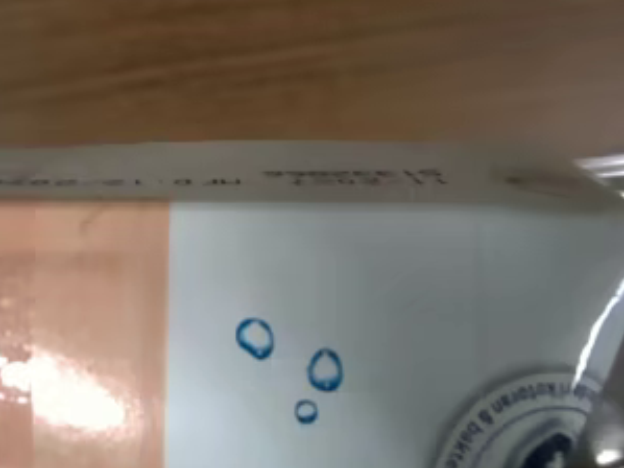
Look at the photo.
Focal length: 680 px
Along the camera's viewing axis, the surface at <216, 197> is 6.2 cm out.
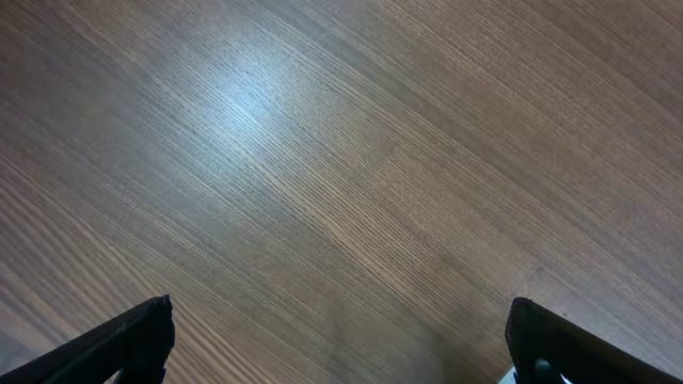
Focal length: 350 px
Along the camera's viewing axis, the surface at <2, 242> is 28.8 cm out.
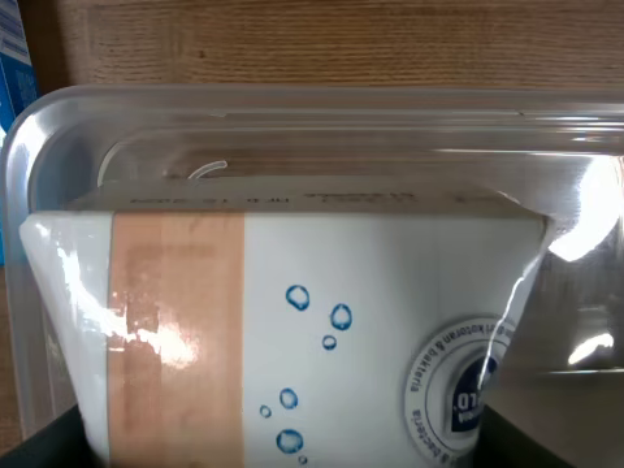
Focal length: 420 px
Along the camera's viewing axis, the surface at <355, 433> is 6.5 cm out.
